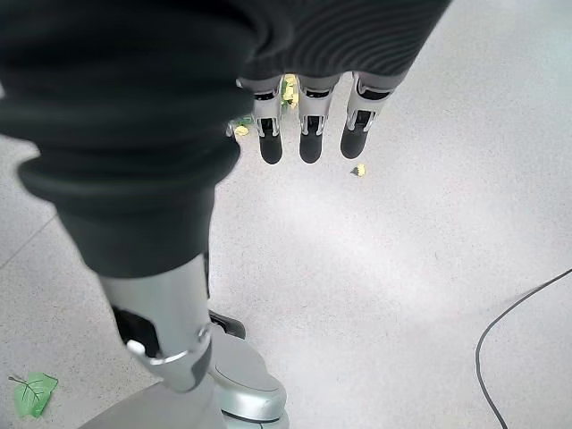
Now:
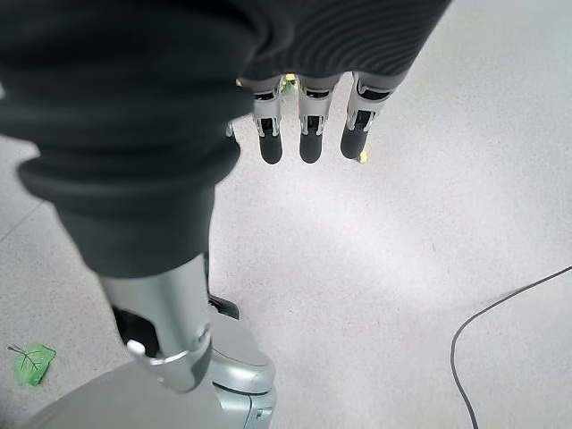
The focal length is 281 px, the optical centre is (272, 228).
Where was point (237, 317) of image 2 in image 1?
[243, 337]
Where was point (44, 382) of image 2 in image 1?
[46, 412]
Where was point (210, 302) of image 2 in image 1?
[216, 320]
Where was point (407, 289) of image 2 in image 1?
[412, 299]
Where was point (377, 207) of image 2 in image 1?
[377, 219]
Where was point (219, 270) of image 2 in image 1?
[224, 288]
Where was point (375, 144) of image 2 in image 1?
[371, 156]
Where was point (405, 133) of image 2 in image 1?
[399, 146]
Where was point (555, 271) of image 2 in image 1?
[556, 274]
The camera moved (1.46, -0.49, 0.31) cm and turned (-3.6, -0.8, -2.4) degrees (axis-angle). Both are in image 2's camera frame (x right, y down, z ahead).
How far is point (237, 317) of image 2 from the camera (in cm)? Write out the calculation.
Same point in image 1: (243, 337)
Lens distortion: small
Without the rotation = (243, 337) rotated by (3.6, 0.8, 2.4) degrees = (243, 316)
Shift in x = 243 - 237 = 6 px, too small to triangulate
Depth: about 57.3 cm
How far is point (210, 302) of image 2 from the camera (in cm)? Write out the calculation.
Same point in image 1: (216, 320)
Lens distortion: small
Without the rotation = (216, 320) rotated by (3.6, 0.8, 2.4) degrees = (218, 298)
Shift in x = 218 - 210 = 8 px, too small to triangulate
Depth: about 57.0 cm
